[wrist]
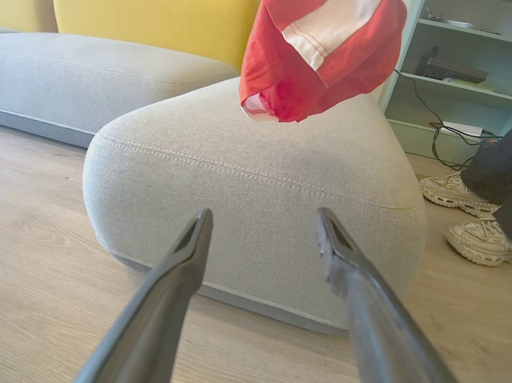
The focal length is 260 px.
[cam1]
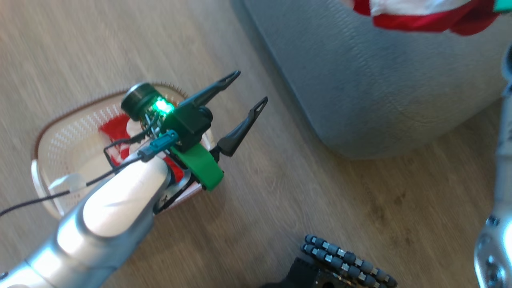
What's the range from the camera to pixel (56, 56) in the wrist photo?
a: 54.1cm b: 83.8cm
b
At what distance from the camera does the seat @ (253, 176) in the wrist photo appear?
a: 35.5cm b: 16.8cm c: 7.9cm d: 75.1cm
a
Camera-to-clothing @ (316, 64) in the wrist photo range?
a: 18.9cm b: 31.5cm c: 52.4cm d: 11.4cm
a
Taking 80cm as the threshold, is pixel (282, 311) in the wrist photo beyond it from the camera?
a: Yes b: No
b
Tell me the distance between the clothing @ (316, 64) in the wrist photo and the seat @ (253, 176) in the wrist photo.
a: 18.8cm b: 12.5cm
a
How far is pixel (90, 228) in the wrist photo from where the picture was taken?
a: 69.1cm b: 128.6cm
a
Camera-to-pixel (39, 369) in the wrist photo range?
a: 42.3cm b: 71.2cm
a
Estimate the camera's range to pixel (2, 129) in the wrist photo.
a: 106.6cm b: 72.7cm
a
